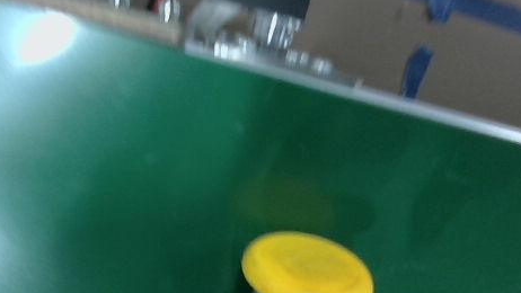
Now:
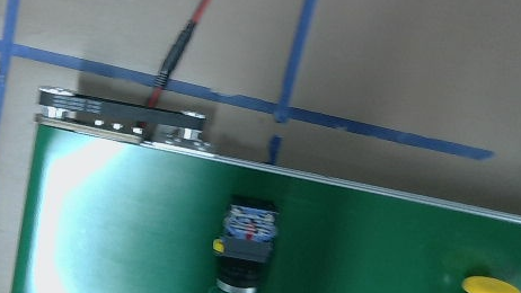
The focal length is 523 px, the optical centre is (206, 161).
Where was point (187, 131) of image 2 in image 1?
[269, 22]
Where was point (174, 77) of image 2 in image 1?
out of view
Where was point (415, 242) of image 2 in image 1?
out of view
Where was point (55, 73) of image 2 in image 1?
out of view
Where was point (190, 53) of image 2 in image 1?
out of view
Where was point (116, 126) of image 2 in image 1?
out of view
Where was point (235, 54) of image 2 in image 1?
out of view
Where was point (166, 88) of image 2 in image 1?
out of view
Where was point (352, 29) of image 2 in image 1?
out of view
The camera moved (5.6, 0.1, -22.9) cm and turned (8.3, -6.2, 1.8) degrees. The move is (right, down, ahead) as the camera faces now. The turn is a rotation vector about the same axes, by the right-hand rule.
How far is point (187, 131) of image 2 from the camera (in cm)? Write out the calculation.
Same point in image 1: (269, 22)
Lens distortion: small
Without the rotation = (269, 22) rotated by (-8.3, 6.2, -1.8) degrees = (322, 96)
Disparity in x = 322 - 187 = 135 px
Pixels from centre = 322 - 206 = 116 px
Depth = (focal length * move right - pixels from centre * move ahead) / disparity = (523 * 5.6 - 116 * (-22.9)) / 135 = (2928.8 - (-2656.4)) / 135 = 5585.2 / 135 = 41.4 cm
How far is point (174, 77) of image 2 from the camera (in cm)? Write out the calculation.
Same point in image 1: out of view, so can't triangulate
Estimated depth: about 44.2 cm
